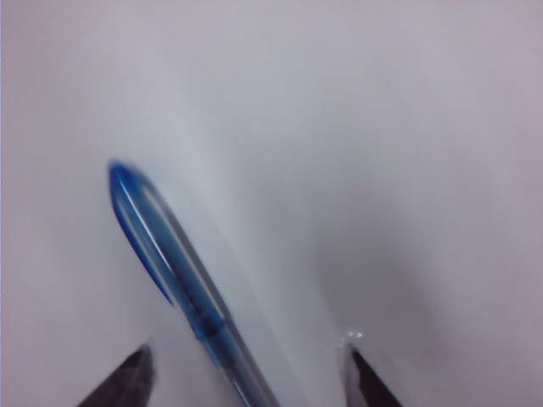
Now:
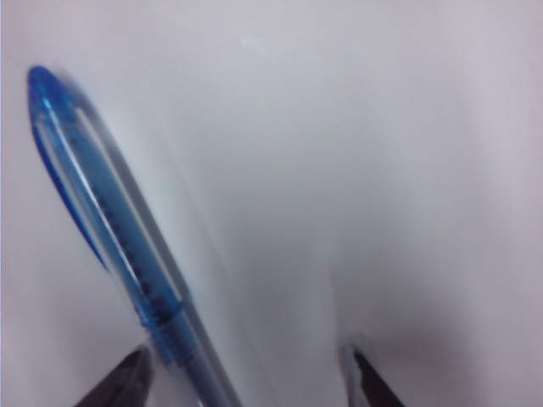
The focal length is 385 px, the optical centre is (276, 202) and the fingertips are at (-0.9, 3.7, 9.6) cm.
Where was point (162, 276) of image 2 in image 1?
[209, 301]
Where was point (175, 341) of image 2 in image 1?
[221, 349]
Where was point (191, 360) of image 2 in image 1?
[234, 364]
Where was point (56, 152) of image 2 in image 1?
[130, 217]
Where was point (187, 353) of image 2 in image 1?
[230, 358]
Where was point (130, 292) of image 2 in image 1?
[186, 313]
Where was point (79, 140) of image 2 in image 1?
[146, 209]
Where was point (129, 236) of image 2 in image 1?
[183, 272]
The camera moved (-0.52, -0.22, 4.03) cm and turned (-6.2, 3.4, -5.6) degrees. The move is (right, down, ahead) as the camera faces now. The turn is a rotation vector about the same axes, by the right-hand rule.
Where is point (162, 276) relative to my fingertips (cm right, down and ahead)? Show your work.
Match in image 1: (209, 301)
Lens distortion: small
Corrected for the turn = (209, 301) rotated by (6.2, -3.4, 5.6) degrees = (180, 251)
Shift in y = 251 - 276 = -25 px
Pixels from centre = 251 - 202 = 49 px
Depth = (focal length * move down - pixels from centre * move ahead) / shift = (385 * (-0.22) - 49 * 4.03) / (-25) = (-84.7 - 197.47) / (-25) = -282.17 / (-25) = 11.3 cm
Right of the camera = (x - centre x) * depth / focal length = (162 - 276) * 11.3 / 385 = -3.3 cm
Down from the camera = (y - centre y) * depth / focal length = (276 - 202) * 11.3 / 385 = 2.2 cm
From the fingertips = (right, down, depth) - fingertips = (-3.3, 2.2, 11.3) - (-0.9, 3.7, 9.6) = (-2.4, -1.5, 1.7) cm
If I closed now, would that point be between the fingertips? no
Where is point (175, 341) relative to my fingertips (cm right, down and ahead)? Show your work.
Match in image 1: (221, 349)
Lens distortion: small
Corrected for the turn = (221, 349) rotated by (6.2, -3.4, 5.6) degrees = (188, 297)
Shift in y = 297 - 341 = -44 px
Pixels from centre = 297 - 202 = 95 px
Depth = (focal length * move down - pixels from centre * move ahead) / shift = (385 * (-0.22) - 95 * 4.03) / (-44) = (-84.7 - 382.85) / (-44) = -467.55 / (-44) = 10.6 cm
Right of the camera = (x - centre x) * depth / focal length = (175 - 276) * 10.6 / 385 = -2.8 cm
Down from the camera = (y - centre y) * depth / focal length = (341 - 202) * 10.6 / 385 = 3.8 cm
From the fingertips = (right, down, depth) - fingertips = (-2.8, 3.8, 10.6) - (-0.9, 3.7, 9.6) = (-1.9, 0.1, 1.0) cm
If I closed now, would that point be between the fingertips? maybe
